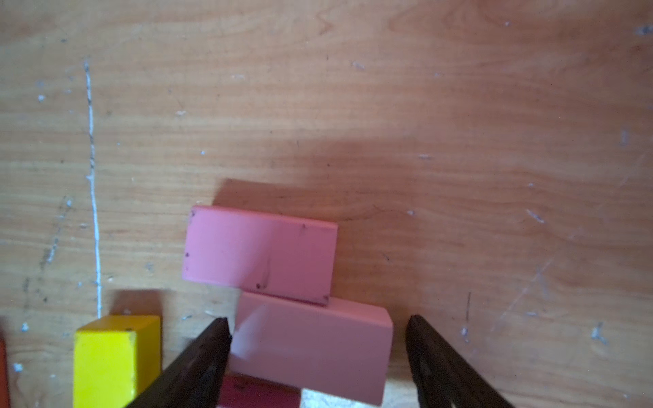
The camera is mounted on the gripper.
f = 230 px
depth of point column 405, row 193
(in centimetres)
10.3 cm

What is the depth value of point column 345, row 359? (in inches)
3.3 in

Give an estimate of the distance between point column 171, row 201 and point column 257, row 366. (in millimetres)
80 mm

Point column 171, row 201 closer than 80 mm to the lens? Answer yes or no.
No

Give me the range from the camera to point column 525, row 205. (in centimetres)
9.9 cm

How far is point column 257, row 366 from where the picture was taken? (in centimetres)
8.6 cm

